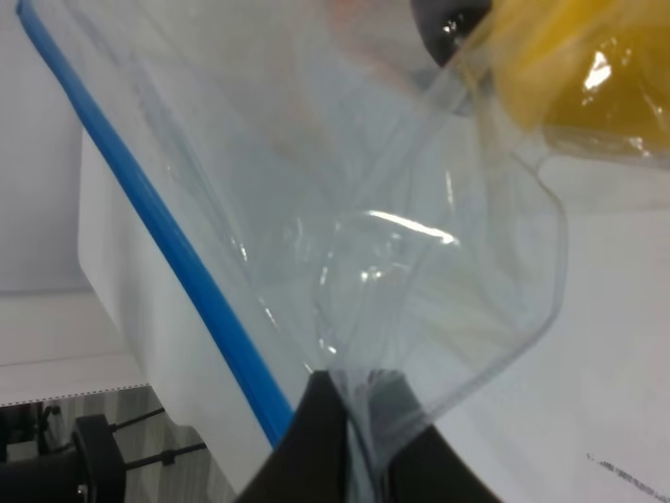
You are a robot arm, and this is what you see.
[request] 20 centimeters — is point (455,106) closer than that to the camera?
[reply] no
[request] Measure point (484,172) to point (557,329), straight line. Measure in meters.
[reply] 0.070 meters
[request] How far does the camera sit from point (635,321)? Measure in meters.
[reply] 0.185 meters
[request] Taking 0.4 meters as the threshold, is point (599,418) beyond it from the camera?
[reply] no
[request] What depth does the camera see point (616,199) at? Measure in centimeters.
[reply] 19.7 centimeters
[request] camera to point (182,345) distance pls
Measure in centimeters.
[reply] 49.8 centimeters
